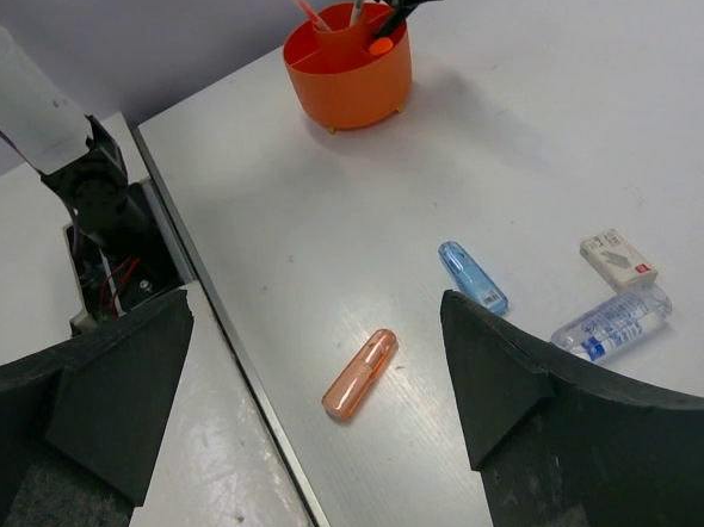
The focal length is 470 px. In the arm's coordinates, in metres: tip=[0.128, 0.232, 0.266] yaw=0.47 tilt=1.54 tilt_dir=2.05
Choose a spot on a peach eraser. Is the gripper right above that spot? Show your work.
Peach eraser: pixel (360, 373)
Spot straight below the gripper: (415, 473)
Offset right in the image ≈ -0.035 m
Offset up in the image ≈ 0.074 m
Image right, in the arm's axes = (cos(yaw), sin(yaw)) = (cos(0.47), sin(0.47)) = (0.892, 0.453)
Image up, in the arm's axes = (-sin(yaw), cos(yaw)) = (-0.453, 0.892)
Move = offset right × image right + offset up × image up = -0.035 × (0.892, 0.453) + 0.074 × (-0.453, 0.892) = (-0.065, 0.050) m
Goal = tip + move = (0.128, 0.232) + (-0.065, 0.050) = (0.063, 0.282) m
Distance to move = √((-0.065)² + 0.050²) = 0.082 m
Lined up (within 0.02 m)? 0.082 ≥ 0.02, so no
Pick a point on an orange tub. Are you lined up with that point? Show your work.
Orange tub: pixel (346, 72)
Spot straight below the gripper: (415, 473)
Offset right in the image ≈ -0.023 m
Offset up in the image ≈ 0.373 m
Image right, in the arm's axes = (cos(yaw), sin(yaw)) = (cos(0.47), sin(0.47)) = (0.892, 0.453)
Image up, in the arm's axes = (-sin(yaw), cos(yaw)) = (-0.453, 0.892)
Move = offset right × image right + offset up × image up = -0.023 × (0.892, 0.453) + 0.373 × (-0.453, 0.892) = (-0.189, 0.322) m
Goal = tip + move = (0.128, 0.232) + (-0.189, 0.322) = (-0.061, 0.554) m
Distance to move = √((-0.189)² + 0.322²) = 0.373 m
Lined up (within 0.02 m)? 0.373 ≥ 0.02, so no
